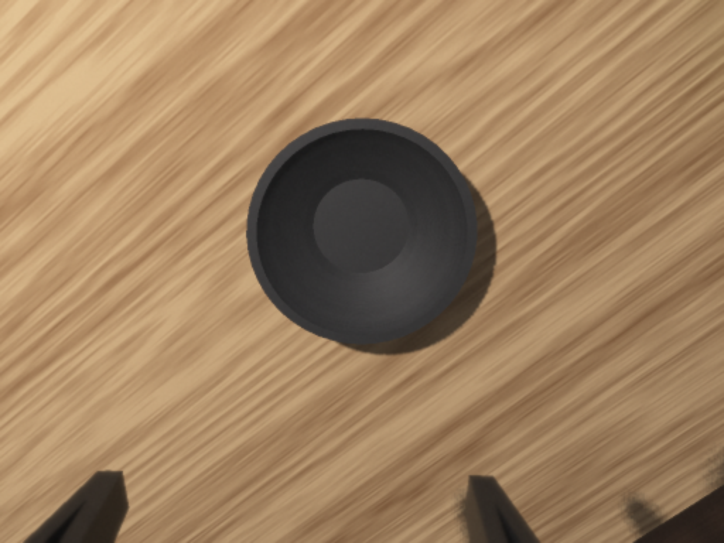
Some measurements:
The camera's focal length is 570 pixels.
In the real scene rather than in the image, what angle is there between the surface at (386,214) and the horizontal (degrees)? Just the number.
0
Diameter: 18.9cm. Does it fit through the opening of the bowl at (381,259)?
No
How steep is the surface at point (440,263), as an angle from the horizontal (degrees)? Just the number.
44
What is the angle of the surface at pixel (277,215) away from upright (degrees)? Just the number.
46
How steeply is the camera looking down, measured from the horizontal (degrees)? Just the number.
74
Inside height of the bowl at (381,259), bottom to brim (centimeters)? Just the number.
2.4
